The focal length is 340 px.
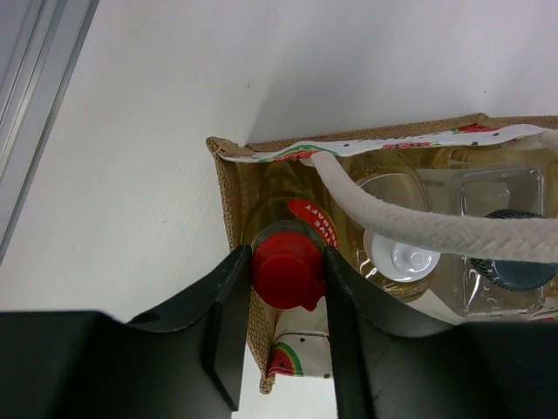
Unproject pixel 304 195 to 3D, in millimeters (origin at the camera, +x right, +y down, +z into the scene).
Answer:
(13, -9, 203)

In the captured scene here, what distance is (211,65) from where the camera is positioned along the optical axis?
0.315 metres

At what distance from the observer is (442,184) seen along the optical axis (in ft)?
0.539

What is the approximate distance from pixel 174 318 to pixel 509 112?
1.143ft

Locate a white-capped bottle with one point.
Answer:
(403,257)

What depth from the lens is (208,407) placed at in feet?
0.249

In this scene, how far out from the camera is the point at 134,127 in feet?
1.066

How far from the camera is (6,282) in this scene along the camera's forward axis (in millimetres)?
347

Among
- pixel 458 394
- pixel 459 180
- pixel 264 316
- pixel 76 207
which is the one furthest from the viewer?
pixel 76 207

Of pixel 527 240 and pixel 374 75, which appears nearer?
pixel 527 240

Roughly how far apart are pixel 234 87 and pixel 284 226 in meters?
0.207

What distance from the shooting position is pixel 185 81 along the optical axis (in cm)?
31.8

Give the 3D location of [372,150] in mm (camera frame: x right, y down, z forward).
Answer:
(49, -33, 187)

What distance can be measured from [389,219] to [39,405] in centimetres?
9.1

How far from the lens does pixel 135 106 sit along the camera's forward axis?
12.69 inches

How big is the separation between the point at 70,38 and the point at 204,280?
1.104 feet

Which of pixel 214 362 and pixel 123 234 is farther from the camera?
pixel 123 234

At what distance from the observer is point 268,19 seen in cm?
30.8

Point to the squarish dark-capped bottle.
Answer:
[514,266]

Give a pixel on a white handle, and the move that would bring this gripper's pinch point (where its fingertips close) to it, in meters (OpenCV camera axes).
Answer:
(418, 223), offset (0.037, -0.016, -0.055)
